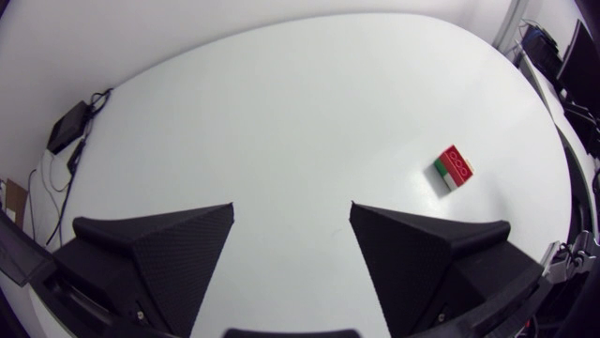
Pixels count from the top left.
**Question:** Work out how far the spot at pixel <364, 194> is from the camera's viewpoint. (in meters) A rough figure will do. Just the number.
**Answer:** 0.30

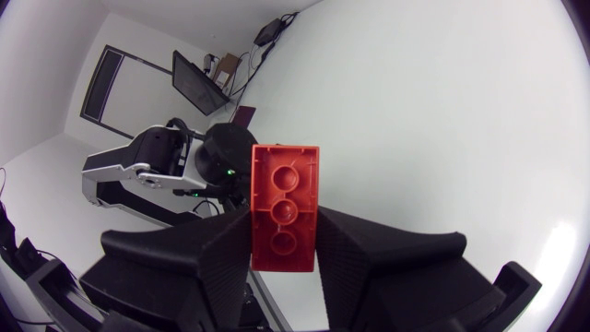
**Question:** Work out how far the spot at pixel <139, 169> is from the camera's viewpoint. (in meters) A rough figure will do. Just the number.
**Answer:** 0.20

